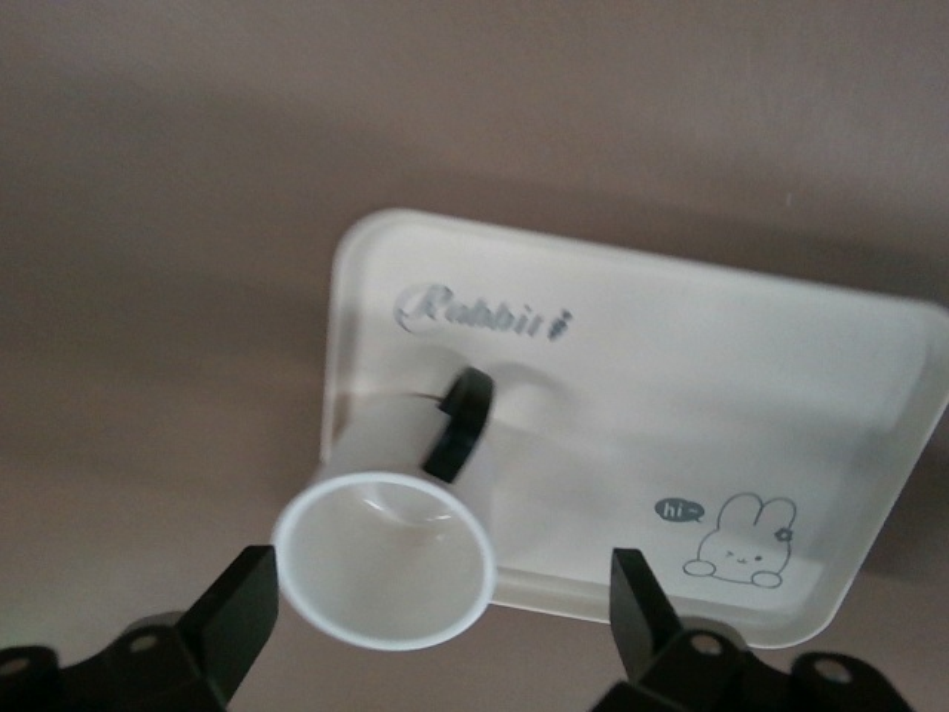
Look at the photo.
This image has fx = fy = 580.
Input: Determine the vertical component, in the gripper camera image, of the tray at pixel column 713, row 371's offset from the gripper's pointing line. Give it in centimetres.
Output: Up by 4.6 centimetres.
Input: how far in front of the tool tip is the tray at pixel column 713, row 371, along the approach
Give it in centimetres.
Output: 13.3 centimetres.
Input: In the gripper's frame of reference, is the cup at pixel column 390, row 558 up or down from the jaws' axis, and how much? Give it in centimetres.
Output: Down by 5.3 centimetres.
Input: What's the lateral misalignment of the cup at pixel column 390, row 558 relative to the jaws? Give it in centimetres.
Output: Left by 3.7 centimetres.
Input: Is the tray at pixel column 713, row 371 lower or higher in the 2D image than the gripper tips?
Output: Higher.
